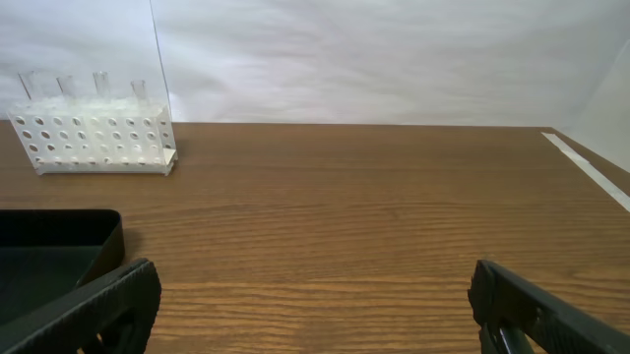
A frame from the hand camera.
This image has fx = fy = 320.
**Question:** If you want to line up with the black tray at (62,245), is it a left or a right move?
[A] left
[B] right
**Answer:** A

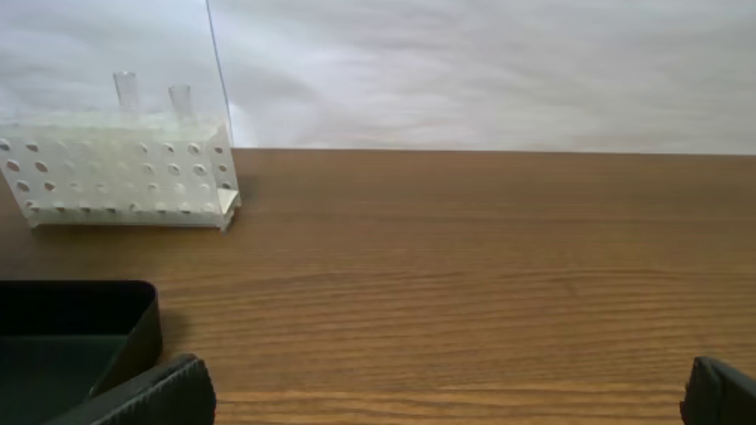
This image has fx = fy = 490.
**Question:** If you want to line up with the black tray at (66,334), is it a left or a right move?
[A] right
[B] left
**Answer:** B

